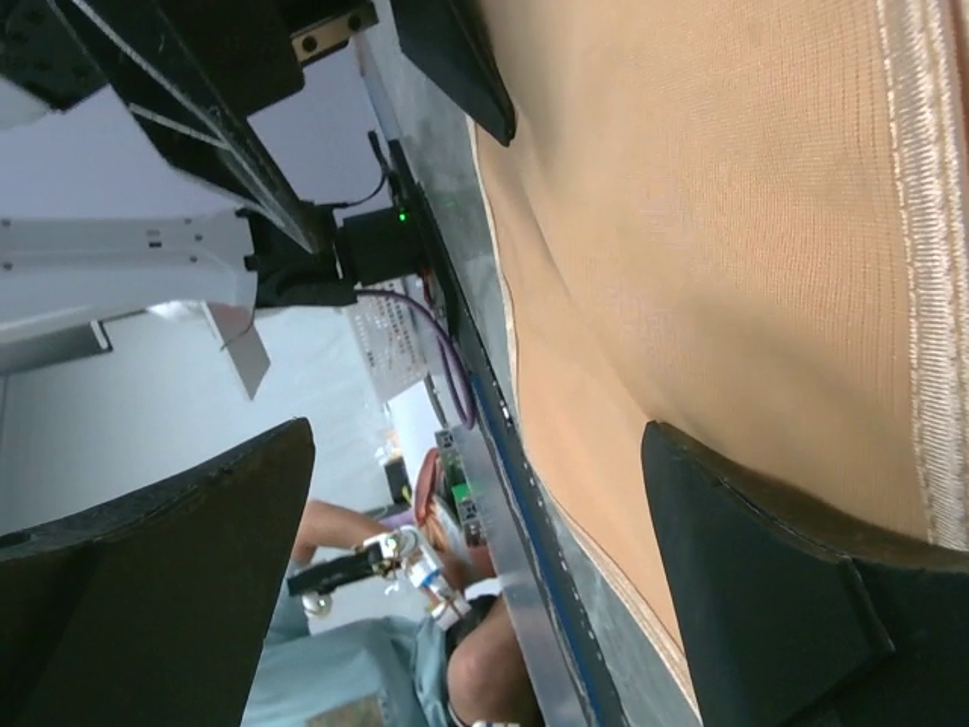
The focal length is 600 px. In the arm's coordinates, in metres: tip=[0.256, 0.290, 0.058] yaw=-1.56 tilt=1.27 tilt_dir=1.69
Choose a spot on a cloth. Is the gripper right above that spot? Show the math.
Cloth: pixel (724, 196)
Going straight down, the gripper lands at: (637, 388)
Error right in the picture ≈ 0.004 m
Error up in the picture ≈ 0.068 m
Picture right, in the arm's axes = (cos(yaw), sin(yaw)) = (cos(-1.56), sin(-1.56)) = (0.011, -1.000)
Picture up, in the arm's axes = (-sin(yaw), cos(yaw)) = (1.000, 0.011)
Move = error right × picture right + error up × picture up = 0.004 × (0.011, -1.000) + 0.068 × (1.000, 0.011) = (0.068, -0.003) m
Goal = tip + move = (0.256, 0.290) + (0.068, -0.003) = (0.324, 0.287) m
Length of the move = √(0.068² + (-0.003)²) = 0.068 m
Lined up (within 0.02 m)? 0.068 ≥ 0.02, so no
